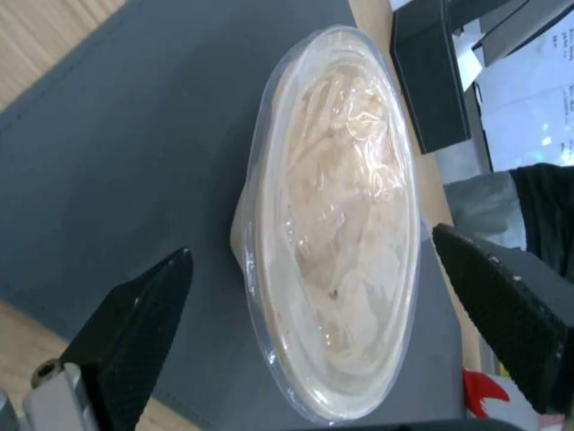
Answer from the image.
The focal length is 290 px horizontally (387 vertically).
> Compute the depth of the dark-grey mat near <119, 149> in camera coordinates. A rough figure will do.
12 centimeters.
> depth from camera for the spot at <275, 30>
A rough figure will do.
23 centimeters.
> If you stretched a string from the spot at <500, 185> straight to the dark-grey mat near <119, 149>, how long would it be? A rough figure will do.
136 centimeters.
